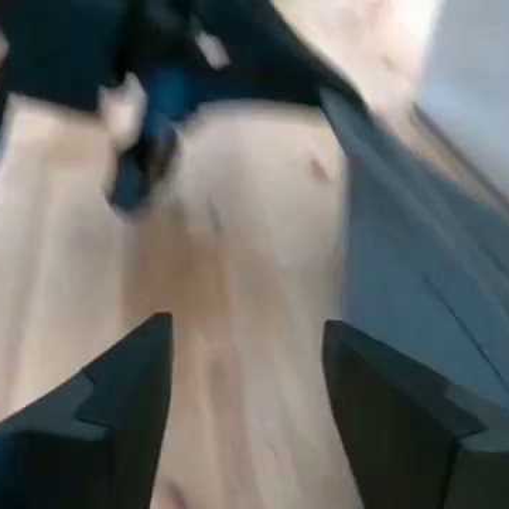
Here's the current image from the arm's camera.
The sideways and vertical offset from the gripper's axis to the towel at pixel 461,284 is 0.12 m to the right and 0.04 m down.
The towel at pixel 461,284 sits 0.16 m from the gripper's fingertips.
